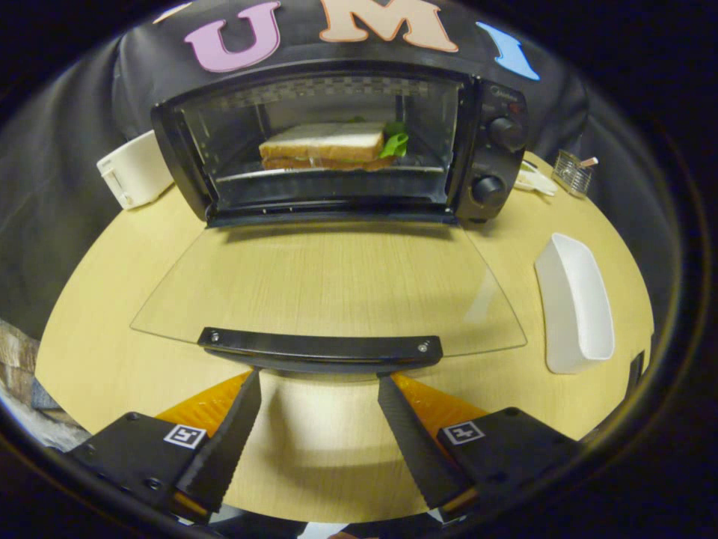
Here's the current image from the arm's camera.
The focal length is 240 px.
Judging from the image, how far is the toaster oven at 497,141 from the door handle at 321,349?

Looks like 0.23 meters.

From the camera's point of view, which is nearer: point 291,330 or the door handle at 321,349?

The closer one is the door handle at 321,349.

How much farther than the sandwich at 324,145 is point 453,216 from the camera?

Looks like 0.06 meters.

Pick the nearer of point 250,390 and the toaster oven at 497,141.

Point 250,390, by the look of it.

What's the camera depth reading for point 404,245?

Point 404,245 sits about 0.23 meters away.

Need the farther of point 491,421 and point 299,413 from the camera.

Point 299,413, it's more distant.

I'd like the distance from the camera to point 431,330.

Somewhere near 0.18 meters.

